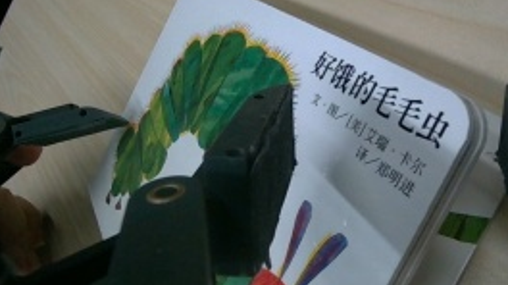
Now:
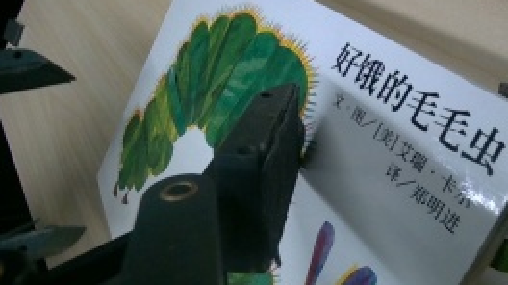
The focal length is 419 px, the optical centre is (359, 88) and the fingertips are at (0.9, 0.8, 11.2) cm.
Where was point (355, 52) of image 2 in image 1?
[330, 59]
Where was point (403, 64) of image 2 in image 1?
[370, 66]
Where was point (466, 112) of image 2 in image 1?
[419, 101]
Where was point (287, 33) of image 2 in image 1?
[273, 46]
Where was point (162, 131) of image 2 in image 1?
[156, 140]
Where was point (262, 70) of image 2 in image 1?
[250, 78]
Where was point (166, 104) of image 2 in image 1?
[160, 115]
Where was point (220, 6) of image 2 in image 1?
[212, 26]
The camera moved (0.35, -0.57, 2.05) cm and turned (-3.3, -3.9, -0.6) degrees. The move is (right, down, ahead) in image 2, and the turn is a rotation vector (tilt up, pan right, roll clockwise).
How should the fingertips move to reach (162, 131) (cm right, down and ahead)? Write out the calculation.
Match in image 1: (156, 140)
Lens distortion: small
With the camera's turn undone = (156, 140) rotated by (3.3, 3.9, 0.6) degrees = (191, 113)
Parallax in x = 191 - 162 = 29 px
Pixels from centre = 191 - 359 = -168 px
Depth = (focal length · move right - pixels from centre · move ahead) / parallax = (419 · 0.35 - (-168) · 2.05) / 29 = (146.65 - (-344.4)) / 29 = 491.05 / 29 = 16.9 cm
Right of the camera = (x - centre x) · depth / focal length = (162 - 359) · 16.9 / 419 = -7.9 cm
Down from the camera = (y - centre y) · depth / focal length = (131 - 88) · 16.9 / 419 = 1.7 cm
From the fingertips = (right, down, depth) - fingertips = (-7.9, 1.7, 16.9) - (0.9, 0.8, 11.2) = (-8.8, 0.9, 5.7) cm
Between the fingers? no
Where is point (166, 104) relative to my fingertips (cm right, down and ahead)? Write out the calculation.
Match in image 1: (160, 115)
Lens distortion: small
With the camera's turn undone = (160, 115) rotated by (3.3, 3.9, 0.6) degrees = (194, 89)
Parallax in x = 194 - 166 = 28 px
Pixels from centre = 194 - 359 = -165 px
Depth = (focal length · move right - pixels from centre · move ahead) / parallax = (419 · 0.35 - (-165) · 2.05) / 28 = (146.65 - (-338.25)) / 28 = 484.9 / 28 = 17.3 cm
Right of the camera = (x - centre x) · depth / focal length = (166 - 359) · 17.3 / 419 = -8.0 cm
Down from the camera = (y - centre y) · depth / focal length = (104 - 88) · 17.3 / 419 = 0.7 cm
From the fingertips = (right, down, depth) - fingertips = (-8.0, 0.7, 17.3) - (0.9, 0.8, 11.2) = (-8.9, -0.1, 6.1) cm
Between the fingers? no
